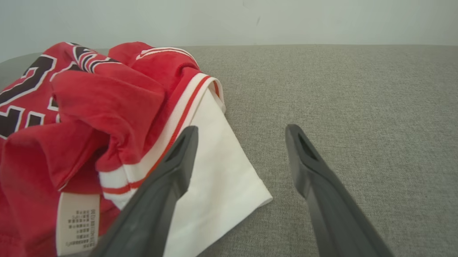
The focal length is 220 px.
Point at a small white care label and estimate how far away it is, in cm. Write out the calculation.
Pixel: (77, 210)
Edges: (75, 252), (79, 194)
Size in the image = sqrt((79 - 75)^2 + (252 - 194)^2) = 58 px
Real size ≈ 3.3 cm
Distance = focal length * real size / size in the image = 220 * 3.3 / 58 = 12.5 cm
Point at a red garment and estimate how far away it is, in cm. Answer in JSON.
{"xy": [99, 103], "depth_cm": 12.1}
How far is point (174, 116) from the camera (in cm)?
16.2
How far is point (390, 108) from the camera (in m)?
0.213
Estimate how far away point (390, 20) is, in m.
0.447
